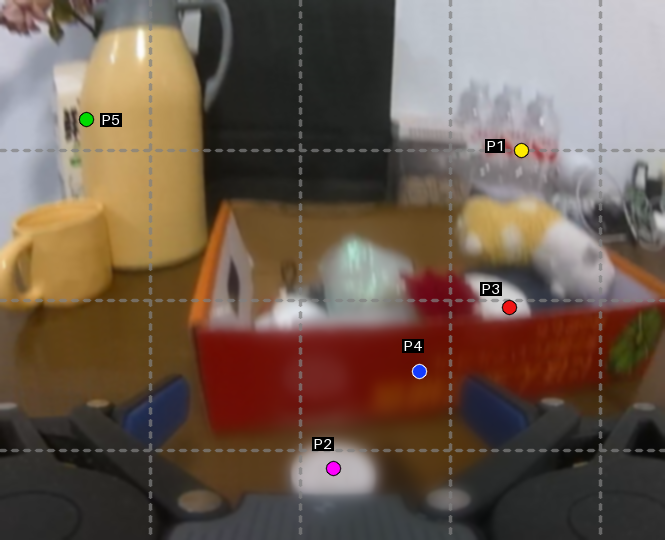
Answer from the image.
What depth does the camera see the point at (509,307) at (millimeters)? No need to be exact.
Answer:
270 millimetres
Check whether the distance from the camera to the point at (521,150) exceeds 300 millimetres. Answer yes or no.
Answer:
yes
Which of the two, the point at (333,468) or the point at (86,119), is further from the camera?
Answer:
the point at (86,119)
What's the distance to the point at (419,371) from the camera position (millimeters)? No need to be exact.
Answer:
211 millimetres
